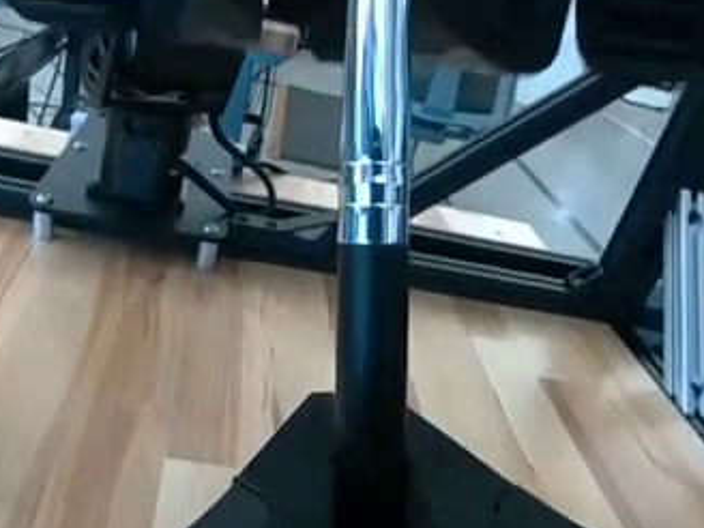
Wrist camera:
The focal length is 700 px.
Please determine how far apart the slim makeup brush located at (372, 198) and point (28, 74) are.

2023 mm.

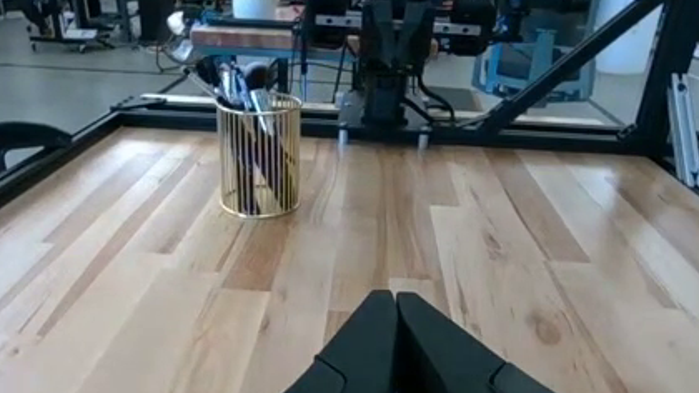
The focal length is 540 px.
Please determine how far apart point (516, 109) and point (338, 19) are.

284 mm.

